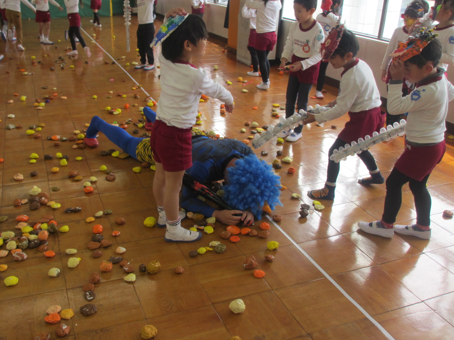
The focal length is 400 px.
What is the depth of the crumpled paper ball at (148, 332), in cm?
188.8
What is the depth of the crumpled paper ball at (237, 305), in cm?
204.3
